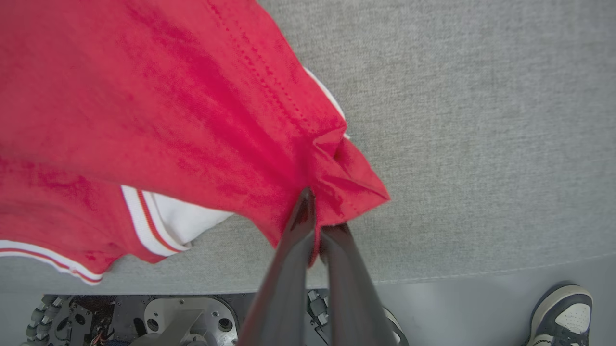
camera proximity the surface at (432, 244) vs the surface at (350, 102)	surface at (350, 102)
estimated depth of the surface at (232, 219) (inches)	5.4
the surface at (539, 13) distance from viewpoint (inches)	4.1
